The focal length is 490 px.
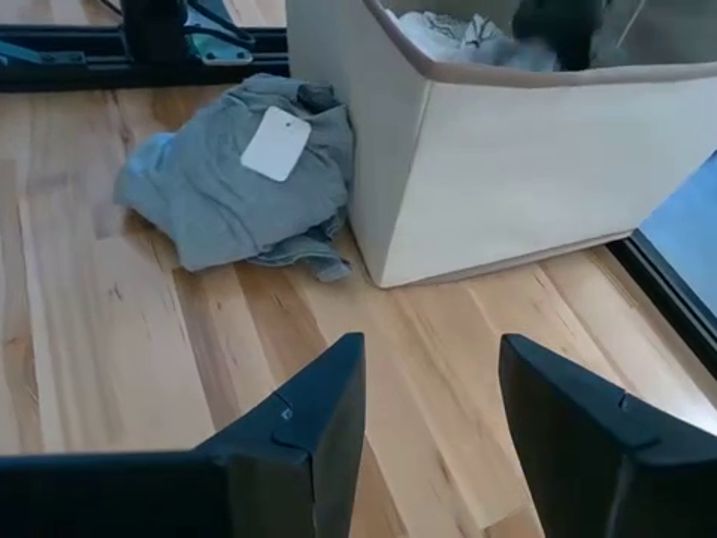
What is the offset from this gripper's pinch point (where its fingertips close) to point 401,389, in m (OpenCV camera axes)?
(0.011, 0.067, 0.236)

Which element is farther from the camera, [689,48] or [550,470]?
[689,48]

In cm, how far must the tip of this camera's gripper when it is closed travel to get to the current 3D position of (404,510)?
22.9

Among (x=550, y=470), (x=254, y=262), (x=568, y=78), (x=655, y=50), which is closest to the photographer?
(x=550, y=470)

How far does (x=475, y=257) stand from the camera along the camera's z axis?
1.313ft

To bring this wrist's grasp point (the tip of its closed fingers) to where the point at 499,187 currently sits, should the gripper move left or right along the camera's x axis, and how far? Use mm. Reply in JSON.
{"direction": "right", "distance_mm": 77}

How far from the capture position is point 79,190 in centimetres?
39.1

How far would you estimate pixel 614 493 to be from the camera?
0.060m

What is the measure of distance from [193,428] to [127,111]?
30.4 cm

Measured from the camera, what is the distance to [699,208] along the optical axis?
1988 millimetres

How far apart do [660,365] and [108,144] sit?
0.512 meters

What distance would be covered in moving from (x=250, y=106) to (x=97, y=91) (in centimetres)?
19.2

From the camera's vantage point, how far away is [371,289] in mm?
391

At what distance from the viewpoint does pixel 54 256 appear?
0.354 meters

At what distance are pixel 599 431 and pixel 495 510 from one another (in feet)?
0.928

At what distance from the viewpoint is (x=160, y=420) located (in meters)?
0.302

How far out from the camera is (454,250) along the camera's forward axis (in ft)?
1.241

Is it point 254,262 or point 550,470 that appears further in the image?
point 254,262

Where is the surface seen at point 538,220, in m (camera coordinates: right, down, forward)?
(0.145, -0.039, 0.379)

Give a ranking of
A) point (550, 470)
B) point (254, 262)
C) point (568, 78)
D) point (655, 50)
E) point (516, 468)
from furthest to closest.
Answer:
1. point (655, 50)
2. point (254, 262)
3. point (516, 468)
4. point (568, 78)
5. point (550, 470)

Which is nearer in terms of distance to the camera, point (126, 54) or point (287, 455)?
point (287, 455)

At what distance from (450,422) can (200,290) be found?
202mm

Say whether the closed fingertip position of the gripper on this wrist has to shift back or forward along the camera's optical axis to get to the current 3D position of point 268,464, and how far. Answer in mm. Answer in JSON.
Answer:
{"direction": "back", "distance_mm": 63}

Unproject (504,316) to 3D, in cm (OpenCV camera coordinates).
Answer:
(12.3, 4.0, 40.0)

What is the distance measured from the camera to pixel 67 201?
0.383m

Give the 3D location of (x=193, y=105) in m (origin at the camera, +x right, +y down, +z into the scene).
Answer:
(-0.158, -0.157, 0.479)

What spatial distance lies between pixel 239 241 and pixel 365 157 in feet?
0.348
